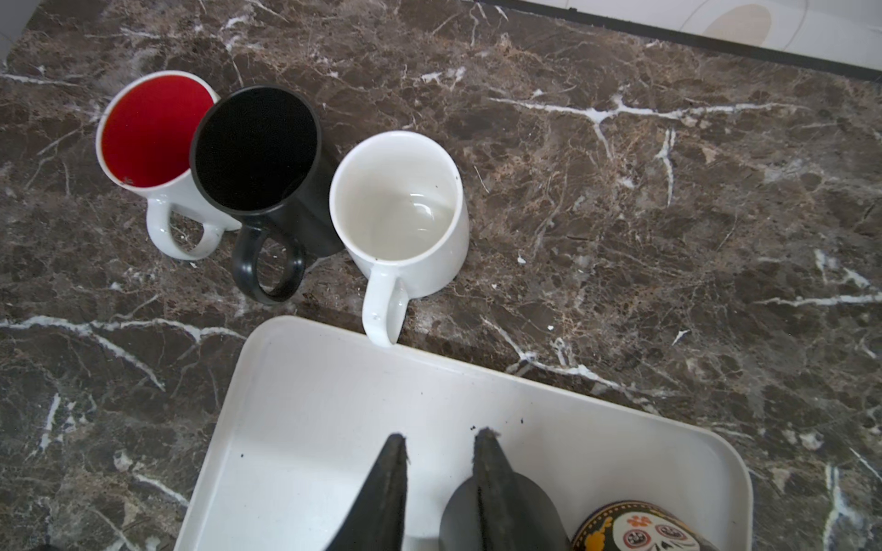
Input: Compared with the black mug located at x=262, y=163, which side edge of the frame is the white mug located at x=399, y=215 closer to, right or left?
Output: Right
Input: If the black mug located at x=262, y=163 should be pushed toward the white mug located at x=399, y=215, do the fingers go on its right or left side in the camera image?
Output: Left
